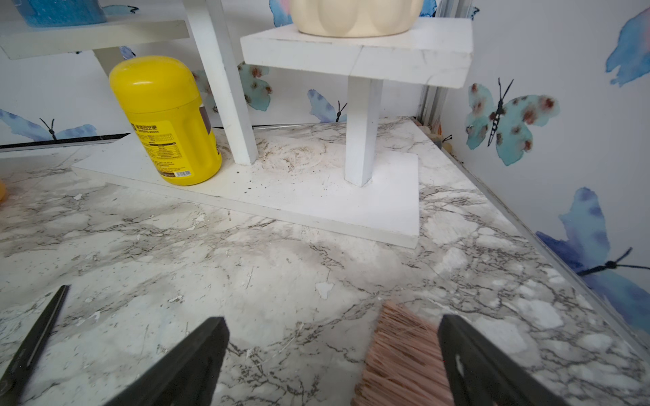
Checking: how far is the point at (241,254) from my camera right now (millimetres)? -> 225 millimeters.
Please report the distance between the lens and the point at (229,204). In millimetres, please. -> 267 millimeters.
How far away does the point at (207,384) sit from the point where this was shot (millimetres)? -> 83 millimeters.
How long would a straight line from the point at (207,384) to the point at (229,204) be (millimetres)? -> 206 millimeters.
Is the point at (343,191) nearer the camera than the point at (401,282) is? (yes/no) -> No.
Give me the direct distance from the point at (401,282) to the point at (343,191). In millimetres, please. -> 112 millimeters.
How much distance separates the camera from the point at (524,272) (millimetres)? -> 206 millimeters.
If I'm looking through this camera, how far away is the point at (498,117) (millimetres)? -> 328 millimeters.
